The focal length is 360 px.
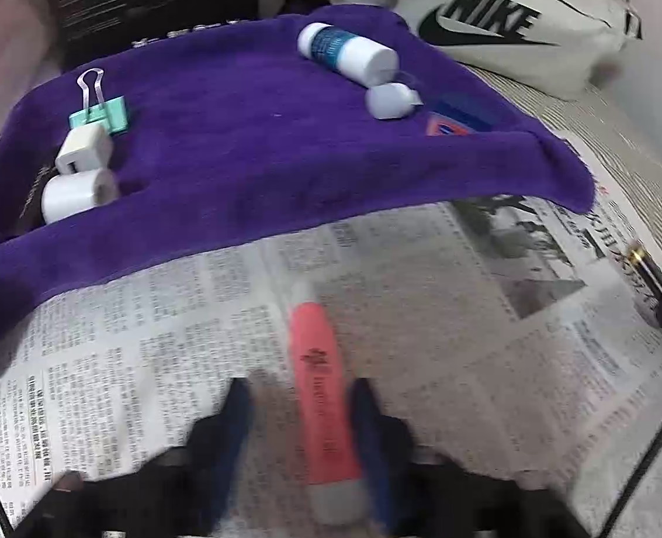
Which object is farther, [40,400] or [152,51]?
[152,51]

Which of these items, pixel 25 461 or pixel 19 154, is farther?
pixel 19 154

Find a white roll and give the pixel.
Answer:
(76, 193)

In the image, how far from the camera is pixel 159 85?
0.240 m

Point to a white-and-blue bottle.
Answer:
(347, 52)

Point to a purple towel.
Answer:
[276, 153]

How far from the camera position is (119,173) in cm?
17.8

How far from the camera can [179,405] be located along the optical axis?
4.60 inches

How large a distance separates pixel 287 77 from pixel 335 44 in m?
0.046

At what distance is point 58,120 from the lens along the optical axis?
0.684ft

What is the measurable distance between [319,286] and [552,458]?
0.402 ft

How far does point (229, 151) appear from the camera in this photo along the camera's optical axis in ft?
0.624

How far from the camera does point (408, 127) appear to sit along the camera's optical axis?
216mm

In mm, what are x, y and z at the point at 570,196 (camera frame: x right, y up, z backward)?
(153, 49, -189)

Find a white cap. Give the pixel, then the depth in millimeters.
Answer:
(390, 100), 205 millimeters

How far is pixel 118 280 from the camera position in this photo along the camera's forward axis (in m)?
0.144

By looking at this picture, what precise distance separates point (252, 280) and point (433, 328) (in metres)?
0.078

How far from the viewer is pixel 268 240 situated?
16.3cm

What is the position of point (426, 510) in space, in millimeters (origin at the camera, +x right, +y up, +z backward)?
(22, -51, -62)

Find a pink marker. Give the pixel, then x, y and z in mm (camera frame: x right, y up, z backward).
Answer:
[322,406], at (-2, -45, -111)

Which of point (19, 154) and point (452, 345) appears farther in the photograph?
point (19, 154)

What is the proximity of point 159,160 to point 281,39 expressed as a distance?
16.4cm

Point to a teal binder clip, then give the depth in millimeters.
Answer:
[99,113], 192 millimeters
